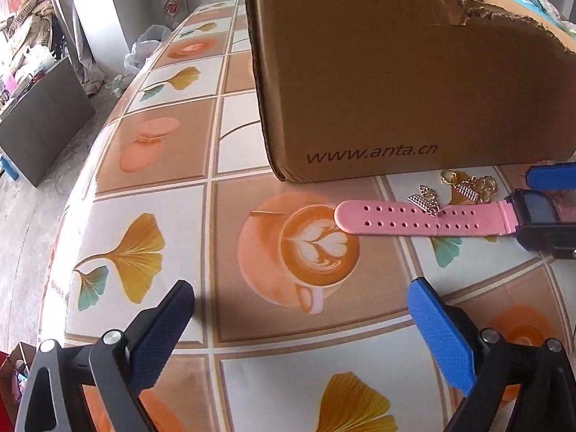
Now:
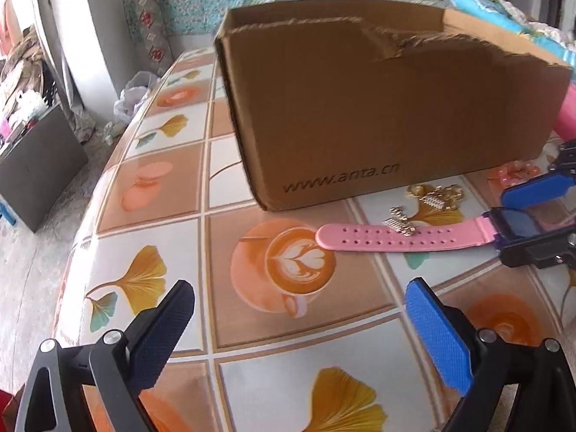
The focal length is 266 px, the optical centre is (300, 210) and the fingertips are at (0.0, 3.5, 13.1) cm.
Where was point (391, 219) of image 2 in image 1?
[417, 196]
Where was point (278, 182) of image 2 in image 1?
[302, 150]
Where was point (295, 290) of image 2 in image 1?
[312, 280]
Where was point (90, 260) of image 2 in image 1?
[82, 226]
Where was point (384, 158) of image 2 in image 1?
[423, 137]
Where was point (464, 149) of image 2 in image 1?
[504, 140]
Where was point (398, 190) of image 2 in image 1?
[432, 173]
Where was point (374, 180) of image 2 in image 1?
[409, 159]
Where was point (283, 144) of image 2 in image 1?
[314, 104]
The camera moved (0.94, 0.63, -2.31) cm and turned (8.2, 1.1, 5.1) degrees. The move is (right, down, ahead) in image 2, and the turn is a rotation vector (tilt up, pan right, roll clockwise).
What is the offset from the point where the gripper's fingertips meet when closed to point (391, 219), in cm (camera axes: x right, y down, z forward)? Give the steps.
Same point in image 1: (417, 196)
Lens distortion: too large to triangulate
Estimated depth ≈ 16.7 cm
Right of the camera ≈ 5.9 cm
Down from the camera ≈ 0.6 cm
From the fingertips = (right, down, depth) - fingertips = (5.9, 0.6, 16.7) - (0.0, 3.5, 13.1) = (5.9, -2.9, 3.6) cm
Is that point where the fingertips would close? no
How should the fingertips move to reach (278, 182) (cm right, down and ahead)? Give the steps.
Same point in image 1: (302, 150)
Lens distortion: small
With the camera's turn undone = (302, 150) rotated by (-8.2, -1.1, -5.1) degrees = (293, 189)
Disparity in x = 293 - 278 = 15 px
Pixels from centre = 293 - 300 = -7 px
Depth = (focal length × move right - pixels from centre × move ahead) / disparity = (266 × 0.94 - (-7) × (-2.31)) / 15 = (250.04 - 16.17) / 15 = 233.87 / 15 = 15.6 cm
Right of the camera = (x - centre x) × depth / focal length = (278 - 300) × 15.6 / 266 = -1.3 cm
Down from the camera = (y - centre y) × depth / focal length = (182 - 210) × 15.6 / 266 = -1.6 cm
From the fingertips = (right, down, depth) - fingertips = (-1.3, -1.6, 15.6) - (0.0, 3.5, 13.1) = (-1.3, -5.1, 2.5) cm
Is that point where the fingertips would close? no
